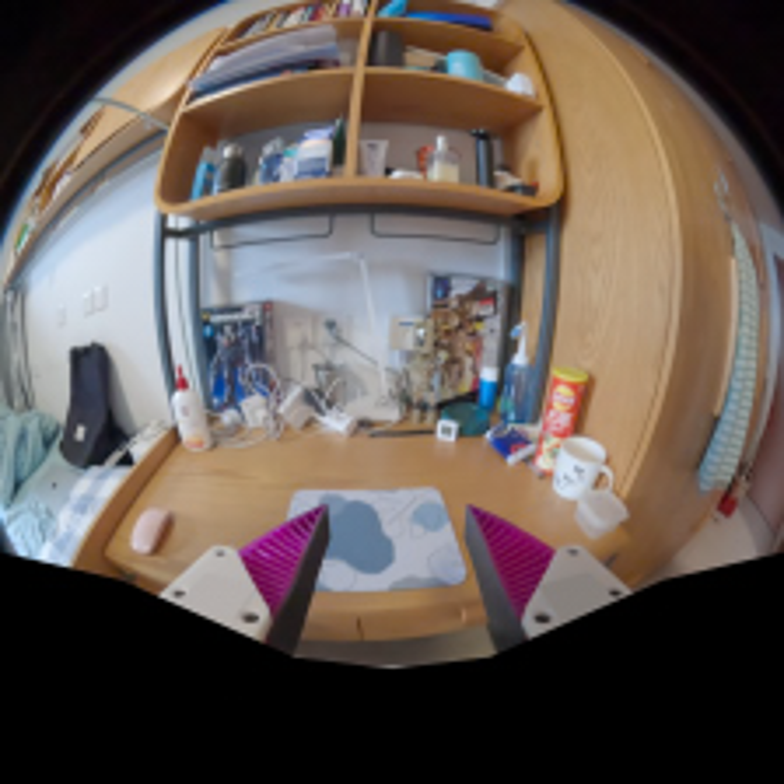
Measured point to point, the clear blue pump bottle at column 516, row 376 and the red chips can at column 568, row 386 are 22.2 centimeters apart.
